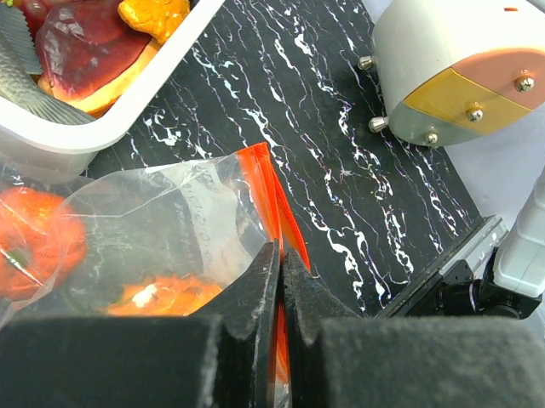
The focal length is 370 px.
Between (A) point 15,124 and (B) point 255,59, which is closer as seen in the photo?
(A) point 15,124

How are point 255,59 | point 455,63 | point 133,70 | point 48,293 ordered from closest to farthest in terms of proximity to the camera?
point 48,293
point 133,70
point 455,63
point 255,59

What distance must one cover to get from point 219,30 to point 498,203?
0.63m

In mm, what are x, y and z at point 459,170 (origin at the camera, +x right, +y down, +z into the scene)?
(384, -69, 740)

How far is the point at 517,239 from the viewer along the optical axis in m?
0.40

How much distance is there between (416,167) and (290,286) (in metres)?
0.62

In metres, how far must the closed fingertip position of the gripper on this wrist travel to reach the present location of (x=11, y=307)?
0.22

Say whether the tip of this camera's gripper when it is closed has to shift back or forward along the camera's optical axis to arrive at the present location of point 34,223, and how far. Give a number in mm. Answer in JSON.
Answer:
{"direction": "forward", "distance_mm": 116}

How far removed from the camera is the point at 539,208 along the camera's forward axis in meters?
0.36

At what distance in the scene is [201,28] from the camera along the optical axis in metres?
0.30

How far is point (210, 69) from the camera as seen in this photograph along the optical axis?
0.48m

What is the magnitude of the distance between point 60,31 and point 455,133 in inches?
22.17

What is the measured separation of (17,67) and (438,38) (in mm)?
469

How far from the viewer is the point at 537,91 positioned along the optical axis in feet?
1.67

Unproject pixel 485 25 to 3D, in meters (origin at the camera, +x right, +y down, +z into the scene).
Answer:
(0.266, -0.224, 0.446)

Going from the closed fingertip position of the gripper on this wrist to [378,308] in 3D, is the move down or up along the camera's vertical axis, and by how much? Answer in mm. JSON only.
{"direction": "down", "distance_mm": 125}

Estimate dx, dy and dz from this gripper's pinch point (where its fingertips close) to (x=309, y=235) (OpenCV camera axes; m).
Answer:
(0.046, 0.020, 0.331)

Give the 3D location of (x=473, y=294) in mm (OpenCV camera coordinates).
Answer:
(286, 129, 508)

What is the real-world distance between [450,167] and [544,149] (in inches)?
6.24

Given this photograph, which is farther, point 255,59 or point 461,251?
point 461,251

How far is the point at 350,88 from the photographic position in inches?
24.73

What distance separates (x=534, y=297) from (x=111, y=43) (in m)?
0.54

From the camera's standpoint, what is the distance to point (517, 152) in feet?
2.21

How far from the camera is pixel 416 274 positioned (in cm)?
56.5

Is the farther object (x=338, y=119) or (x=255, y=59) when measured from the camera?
(x=338, y=119)

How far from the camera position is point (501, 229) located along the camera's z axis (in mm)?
737

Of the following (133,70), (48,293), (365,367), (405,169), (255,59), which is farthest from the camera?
(405,169)
